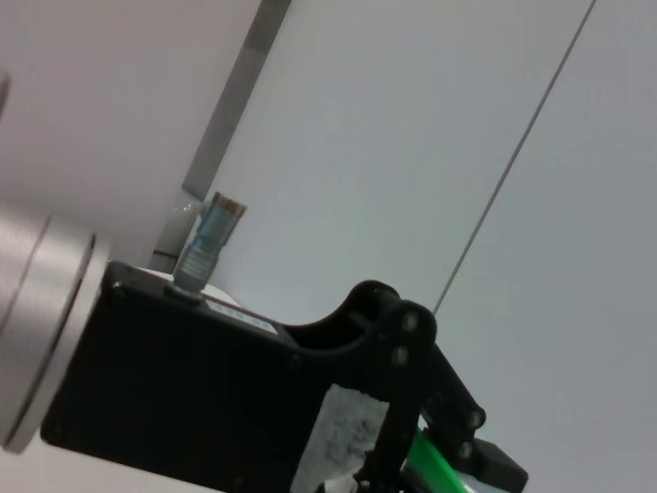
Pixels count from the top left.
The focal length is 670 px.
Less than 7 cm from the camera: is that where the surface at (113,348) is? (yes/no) No.
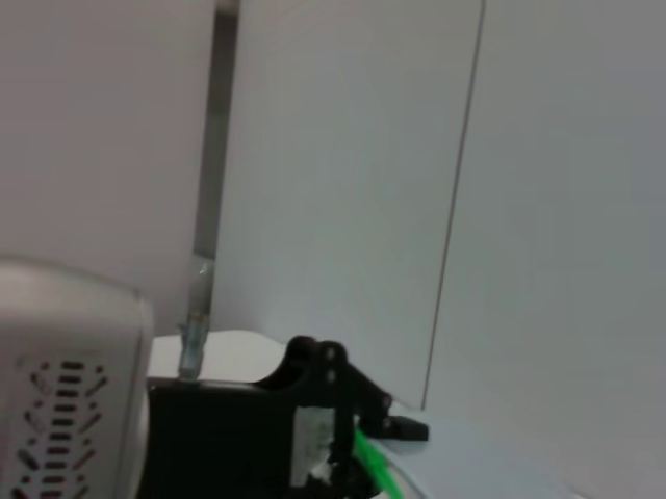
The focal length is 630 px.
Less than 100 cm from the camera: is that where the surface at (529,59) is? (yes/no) Yes.
